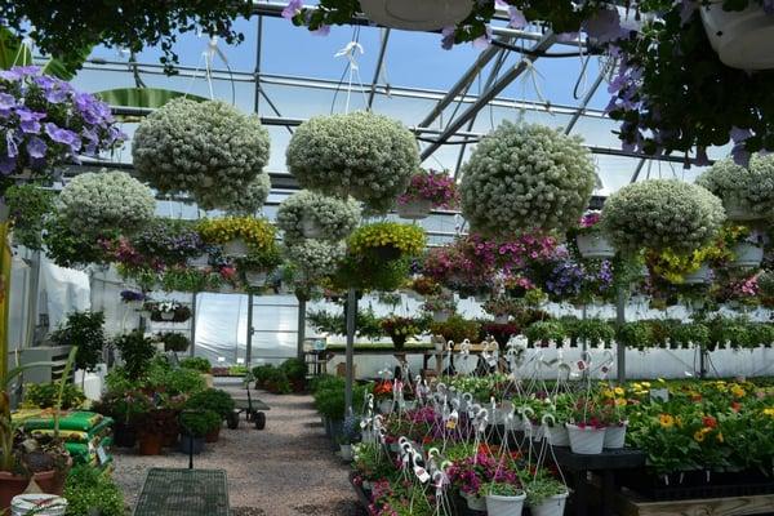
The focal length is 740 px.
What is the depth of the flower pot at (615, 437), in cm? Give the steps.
Edge pixels: (615, 424), (615, 449)
Actual size: about 12.8 cm
Size in pixels = 449 - 424 = 25 px
Depth = focal length * actual size / size in pixels = 740 * 12.8 / 25 = 378.9 cm
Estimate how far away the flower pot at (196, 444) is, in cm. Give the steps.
Edge pixels: (178, 444), (204, 444)
Actual size: about 27.5 cm
Size in pixels = 204 - 178 = 26 px
Depth = focal length * actual size / size in pixels = 740 * 27.5 / 26 = 782.7 cm
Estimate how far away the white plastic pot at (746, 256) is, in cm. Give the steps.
Edge pixels: (733, 254), (763, 254)
Actual size: about 23.3 cm
Size in pixels = 763 - 733 = 30 px
Depth = focal length * actual size / size in pixels = 740 * 23.3 / 30 = 574.7 cm
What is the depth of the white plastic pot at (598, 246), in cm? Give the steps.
Edge pixels: (577, 247), (613, 247)
Actual size: about 26.5 cm
Size in pixels = 613 - 577 = 36 px
Depth = focal length * actual size / size in pixels = 740 * 26.5 / 36 = 544.7 cm
